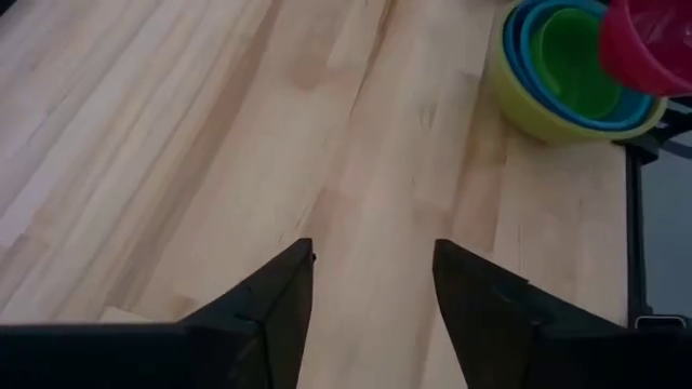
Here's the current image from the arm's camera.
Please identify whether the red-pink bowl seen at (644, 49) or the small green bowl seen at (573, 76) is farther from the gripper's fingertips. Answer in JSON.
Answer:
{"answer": "small green bowl"}
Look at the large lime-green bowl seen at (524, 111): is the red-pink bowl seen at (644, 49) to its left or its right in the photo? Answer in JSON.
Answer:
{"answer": "right"}
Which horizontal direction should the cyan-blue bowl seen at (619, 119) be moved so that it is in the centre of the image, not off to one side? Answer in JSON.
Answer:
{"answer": "left"}
